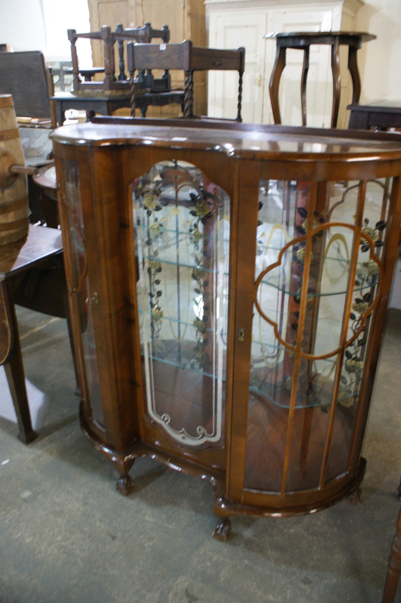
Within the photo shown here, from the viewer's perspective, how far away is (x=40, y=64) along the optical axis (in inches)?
137

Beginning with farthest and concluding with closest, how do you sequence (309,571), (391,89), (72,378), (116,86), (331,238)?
(391,89) → (116,86) → (72,378) → (309,571) → (331,238)

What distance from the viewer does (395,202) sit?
3.37ft

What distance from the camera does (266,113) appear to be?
394 cm

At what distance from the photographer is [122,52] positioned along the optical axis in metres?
3.51

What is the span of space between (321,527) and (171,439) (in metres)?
0.51

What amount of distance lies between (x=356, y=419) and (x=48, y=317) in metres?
1.86

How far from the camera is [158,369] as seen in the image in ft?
4.54

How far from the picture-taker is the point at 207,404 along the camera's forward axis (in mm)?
1327

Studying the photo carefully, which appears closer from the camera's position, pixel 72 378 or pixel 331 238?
pixel 331 238

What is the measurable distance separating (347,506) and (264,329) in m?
0.71

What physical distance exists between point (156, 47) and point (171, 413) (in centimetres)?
187

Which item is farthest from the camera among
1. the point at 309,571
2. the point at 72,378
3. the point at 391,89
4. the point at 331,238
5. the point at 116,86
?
the point at 391,89

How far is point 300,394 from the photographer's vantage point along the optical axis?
45.9 inches

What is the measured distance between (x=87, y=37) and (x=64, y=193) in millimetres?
2325

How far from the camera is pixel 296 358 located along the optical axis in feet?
3.59

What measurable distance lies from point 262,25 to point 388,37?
1.06 m

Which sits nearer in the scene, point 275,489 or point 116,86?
point 275,489

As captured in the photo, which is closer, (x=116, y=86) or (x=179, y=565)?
(x=179, y=565)

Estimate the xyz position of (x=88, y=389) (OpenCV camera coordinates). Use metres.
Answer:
(-0.36, 0.28, 1.49)

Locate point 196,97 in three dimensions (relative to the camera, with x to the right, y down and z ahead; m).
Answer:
(-0.04, -1.87, 4.27)

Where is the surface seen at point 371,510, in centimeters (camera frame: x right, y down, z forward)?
(52, 63, 140)

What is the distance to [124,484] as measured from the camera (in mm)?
1456
